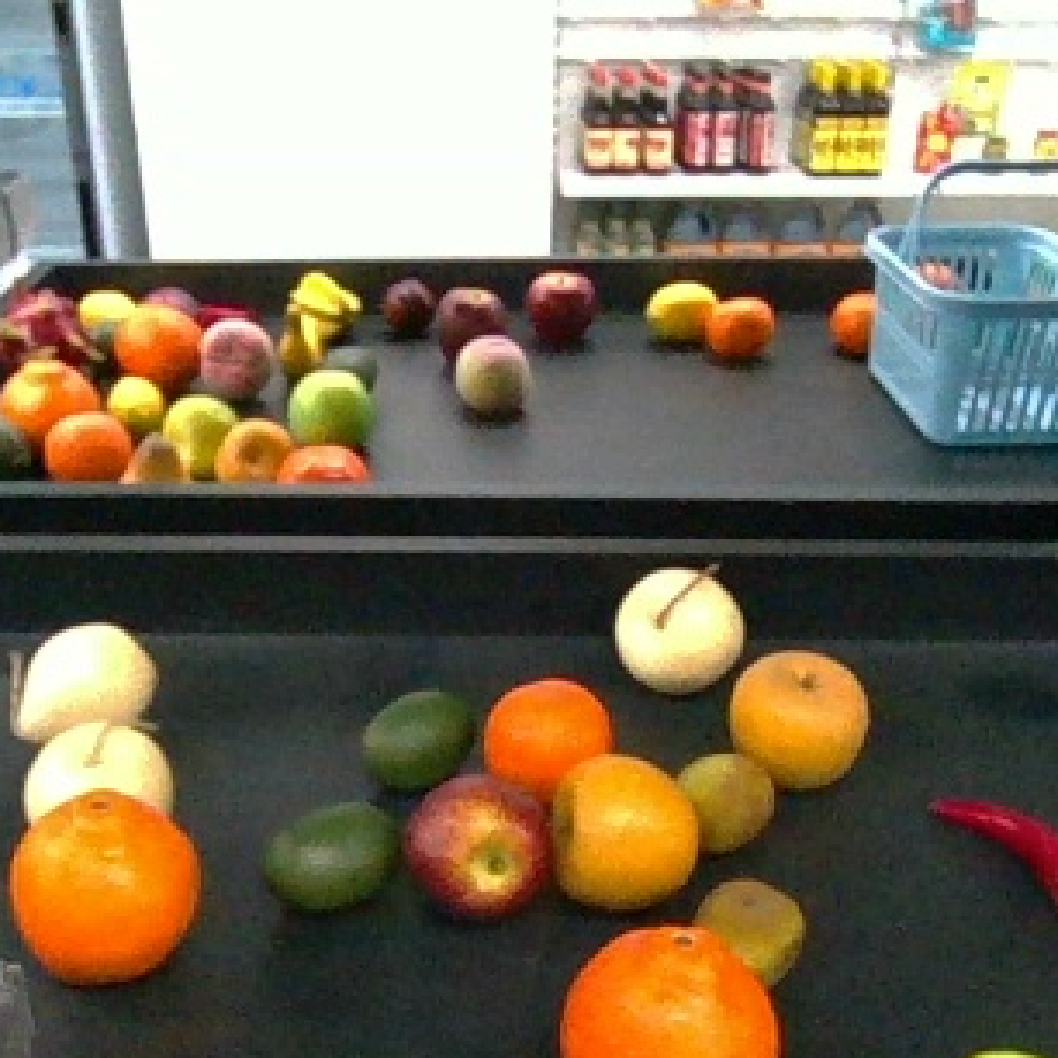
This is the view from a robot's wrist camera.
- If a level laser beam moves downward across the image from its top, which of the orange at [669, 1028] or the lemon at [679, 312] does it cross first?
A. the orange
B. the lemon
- B.
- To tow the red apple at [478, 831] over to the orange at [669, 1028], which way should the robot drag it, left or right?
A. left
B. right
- B.
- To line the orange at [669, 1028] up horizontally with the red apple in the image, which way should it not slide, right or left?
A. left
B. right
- B.
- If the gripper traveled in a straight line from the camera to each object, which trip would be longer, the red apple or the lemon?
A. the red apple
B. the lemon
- B.
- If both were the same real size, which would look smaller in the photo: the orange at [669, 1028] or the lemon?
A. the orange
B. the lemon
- B.
